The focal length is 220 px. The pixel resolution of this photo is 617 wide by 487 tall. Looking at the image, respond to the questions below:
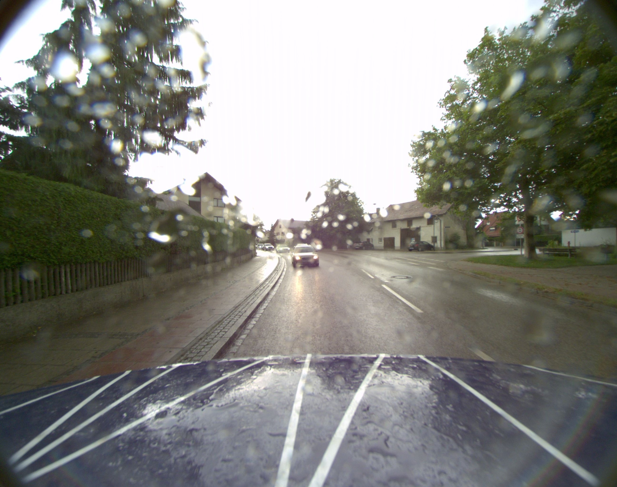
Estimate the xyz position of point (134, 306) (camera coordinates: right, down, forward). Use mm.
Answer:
(-4374, 1514, 5400)

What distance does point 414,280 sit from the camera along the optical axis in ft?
28.1

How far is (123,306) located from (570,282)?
1297 centimetres

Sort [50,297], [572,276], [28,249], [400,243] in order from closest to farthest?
[28,249]
[50,297]
[572,276]
[400,243]

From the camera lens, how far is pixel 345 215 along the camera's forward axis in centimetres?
4104

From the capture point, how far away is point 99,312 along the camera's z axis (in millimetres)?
4600

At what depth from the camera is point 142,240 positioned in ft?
19.0

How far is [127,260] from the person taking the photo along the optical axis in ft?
17.4

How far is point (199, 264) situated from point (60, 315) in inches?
209

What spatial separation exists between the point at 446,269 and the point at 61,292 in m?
13.8

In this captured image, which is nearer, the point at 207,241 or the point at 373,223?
the point at 207,241

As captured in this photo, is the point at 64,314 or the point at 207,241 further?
the point at 207,241

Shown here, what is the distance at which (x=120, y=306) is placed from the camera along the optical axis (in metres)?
5.13

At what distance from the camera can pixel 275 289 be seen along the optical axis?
812 cm

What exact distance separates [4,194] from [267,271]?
9885 millimetres

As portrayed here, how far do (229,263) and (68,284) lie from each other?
28.7 ft

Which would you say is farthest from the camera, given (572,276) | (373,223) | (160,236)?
(373,223)

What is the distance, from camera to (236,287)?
25.9 ft

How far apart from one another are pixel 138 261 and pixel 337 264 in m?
12.5

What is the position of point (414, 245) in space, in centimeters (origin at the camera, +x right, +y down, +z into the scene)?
(1434, -2, 2956)

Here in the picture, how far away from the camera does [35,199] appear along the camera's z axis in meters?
3.55

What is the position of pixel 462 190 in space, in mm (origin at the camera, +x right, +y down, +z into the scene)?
(8146, -2976, 11570)

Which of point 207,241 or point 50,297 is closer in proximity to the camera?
point 50,297
